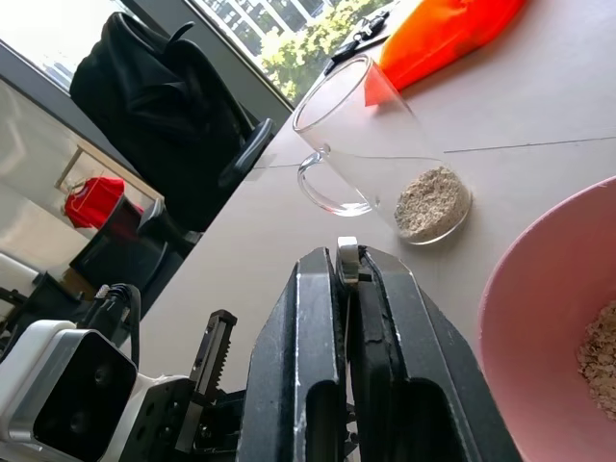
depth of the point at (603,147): 9.1 inches
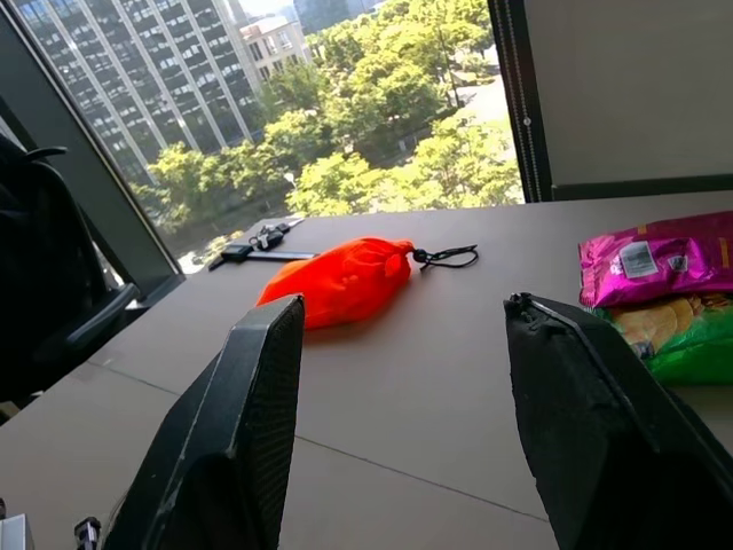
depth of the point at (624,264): 14.0 inches
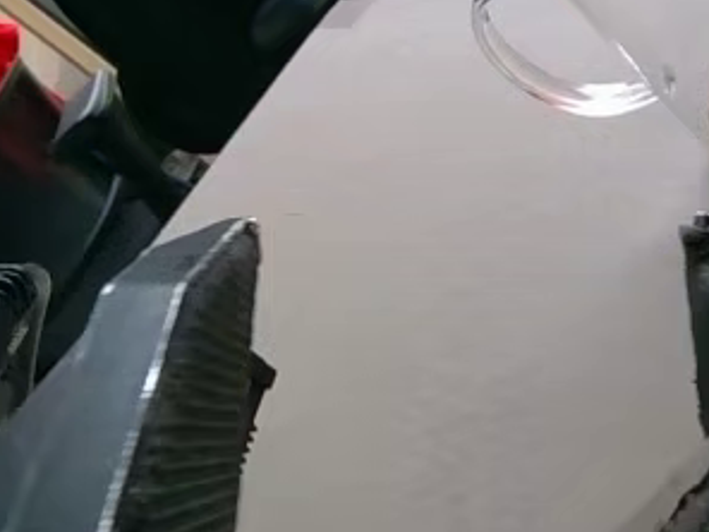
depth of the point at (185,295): 3.0 inches
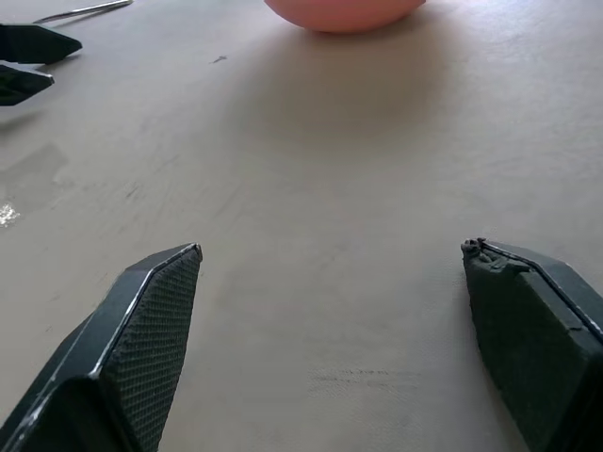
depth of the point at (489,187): 4.6 inches
